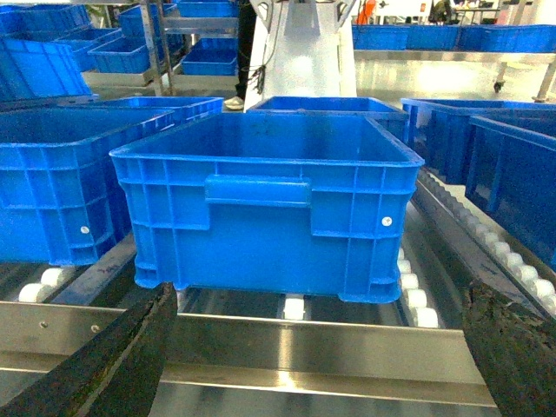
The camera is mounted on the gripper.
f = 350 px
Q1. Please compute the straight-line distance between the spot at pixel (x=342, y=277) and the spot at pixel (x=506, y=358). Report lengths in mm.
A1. ~308 mm

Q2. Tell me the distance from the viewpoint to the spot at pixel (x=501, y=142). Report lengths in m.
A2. Around 0.591 m.

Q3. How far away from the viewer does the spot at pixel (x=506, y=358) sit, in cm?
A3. Its depth is about 8.0 cm.

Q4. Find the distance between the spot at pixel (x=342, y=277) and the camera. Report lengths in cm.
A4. Estimated at 38.6 cm.

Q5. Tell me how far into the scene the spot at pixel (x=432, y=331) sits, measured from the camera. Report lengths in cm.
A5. Somewhere near 32.8 cm.

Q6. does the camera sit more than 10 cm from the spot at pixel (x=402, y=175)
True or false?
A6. True

